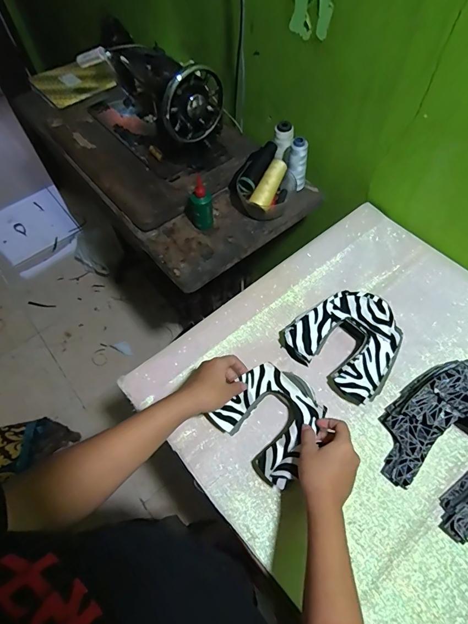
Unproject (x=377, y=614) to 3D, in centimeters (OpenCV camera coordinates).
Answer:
(17.3, 36.3, 44.0)

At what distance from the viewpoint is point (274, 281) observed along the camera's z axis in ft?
2.23

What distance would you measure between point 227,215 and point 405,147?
363 millimetres

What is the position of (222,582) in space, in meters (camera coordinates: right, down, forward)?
(-0.010, 0.231, 0.313)

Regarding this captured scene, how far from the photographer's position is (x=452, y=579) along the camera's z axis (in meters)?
0.45

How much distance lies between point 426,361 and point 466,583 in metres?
0.29

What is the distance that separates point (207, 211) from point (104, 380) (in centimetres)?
94.7

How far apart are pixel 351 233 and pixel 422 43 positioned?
30.6 cm

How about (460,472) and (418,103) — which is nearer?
(460,472)

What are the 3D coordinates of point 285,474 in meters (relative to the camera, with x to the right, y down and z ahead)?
(0.067, 0.213, 0.479)

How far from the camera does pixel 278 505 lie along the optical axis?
0.50 metres

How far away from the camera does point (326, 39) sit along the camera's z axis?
650 mm

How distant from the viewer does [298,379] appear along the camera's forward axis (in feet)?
1.86

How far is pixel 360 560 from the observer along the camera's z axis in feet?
1.54

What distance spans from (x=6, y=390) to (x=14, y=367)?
0.09 m

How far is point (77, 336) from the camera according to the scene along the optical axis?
4.961 feet

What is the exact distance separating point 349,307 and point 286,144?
39.5cm

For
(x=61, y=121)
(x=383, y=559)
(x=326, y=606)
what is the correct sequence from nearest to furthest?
(x=326, y=606) → (x=383, y=559) → (x=61, y=121)

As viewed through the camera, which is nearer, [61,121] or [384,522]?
[384,522]

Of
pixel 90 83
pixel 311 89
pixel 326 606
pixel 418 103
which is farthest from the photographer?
pixel 90 83

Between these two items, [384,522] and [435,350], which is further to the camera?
[435,350]

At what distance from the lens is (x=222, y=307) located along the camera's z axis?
665 mm

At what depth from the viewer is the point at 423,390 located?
0.52 m
